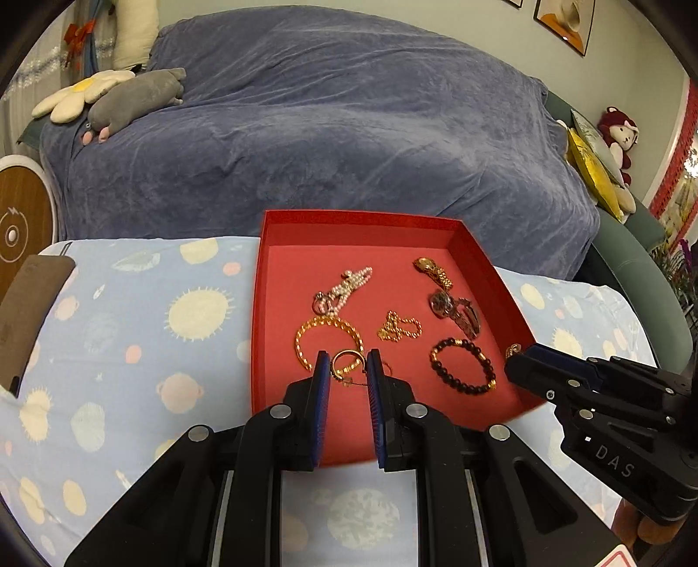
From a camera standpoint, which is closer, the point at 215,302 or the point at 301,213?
the point at 215,302

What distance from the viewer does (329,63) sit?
0.73 meters

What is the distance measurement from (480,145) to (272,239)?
0.88 m

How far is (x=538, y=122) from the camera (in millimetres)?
908

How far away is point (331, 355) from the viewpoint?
225 millimetres

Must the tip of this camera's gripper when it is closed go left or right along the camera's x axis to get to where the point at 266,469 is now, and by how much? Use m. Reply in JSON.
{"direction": "left", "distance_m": 0.020}

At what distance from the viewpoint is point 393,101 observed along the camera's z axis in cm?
80.6

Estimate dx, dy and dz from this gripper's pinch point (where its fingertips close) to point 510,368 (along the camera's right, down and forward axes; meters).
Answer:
(0.093, 0.009, 0.002)

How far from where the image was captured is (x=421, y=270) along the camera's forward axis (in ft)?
1.03

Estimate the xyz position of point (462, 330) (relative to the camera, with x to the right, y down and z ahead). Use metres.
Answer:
(0.117, 0.039, 0.265)

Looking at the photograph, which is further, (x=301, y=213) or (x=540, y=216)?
(x=540, y=216)

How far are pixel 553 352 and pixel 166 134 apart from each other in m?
0.90

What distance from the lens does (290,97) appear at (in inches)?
29.97

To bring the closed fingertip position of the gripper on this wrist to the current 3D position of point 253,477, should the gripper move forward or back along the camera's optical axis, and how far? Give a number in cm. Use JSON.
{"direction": "back", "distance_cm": 8.2}

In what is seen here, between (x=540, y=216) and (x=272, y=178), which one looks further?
(x=540, y=216)

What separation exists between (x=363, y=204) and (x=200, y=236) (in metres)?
0.49

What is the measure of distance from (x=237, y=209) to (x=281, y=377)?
607 mm

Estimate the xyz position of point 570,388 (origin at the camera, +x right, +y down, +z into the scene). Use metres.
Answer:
(0.103, 0.045, 0.090)

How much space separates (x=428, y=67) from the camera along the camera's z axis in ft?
2.57

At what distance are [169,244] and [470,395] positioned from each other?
0.37 m

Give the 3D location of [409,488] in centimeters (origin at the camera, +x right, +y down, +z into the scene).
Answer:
(4.4, 14.6, 16.0)

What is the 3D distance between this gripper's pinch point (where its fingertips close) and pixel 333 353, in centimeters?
9.9

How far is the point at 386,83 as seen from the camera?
2.576 ft

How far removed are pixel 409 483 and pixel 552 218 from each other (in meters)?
0.98

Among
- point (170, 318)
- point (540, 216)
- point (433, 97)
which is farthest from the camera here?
point (433, 97)

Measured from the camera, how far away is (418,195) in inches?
26.88

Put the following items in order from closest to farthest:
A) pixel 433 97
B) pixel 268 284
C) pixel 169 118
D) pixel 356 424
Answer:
1. pixel 356 424
2. pixel 268 284
3. pixel 169 118
4. pixel 433 97
